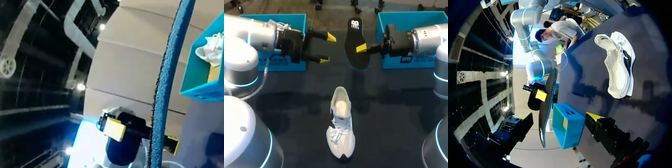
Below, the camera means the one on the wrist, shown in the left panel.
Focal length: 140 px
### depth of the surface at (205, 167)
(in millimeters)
About 397 millimeters.

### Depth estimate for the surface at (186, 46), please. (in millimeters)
Its depth is about 1770 millimeters.

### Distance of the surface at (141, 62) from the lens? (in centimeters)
Its depth is about 186.0 centimeters.

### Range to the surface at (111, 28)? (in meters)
Estimated at 1.984 meters.

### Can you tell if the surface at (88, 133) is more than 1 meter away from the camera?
Yep

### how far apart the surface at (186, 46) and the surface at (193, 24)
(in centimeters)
That's roughly 50.4 centimeters.

